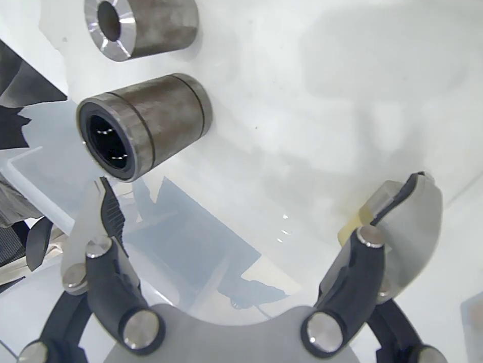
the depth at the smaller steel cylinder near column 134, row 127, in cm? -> 12.6
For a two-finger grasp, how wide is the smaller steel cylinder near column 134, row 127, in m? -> 0.046
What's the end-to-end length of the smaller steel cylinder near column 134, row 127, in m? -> 0.082
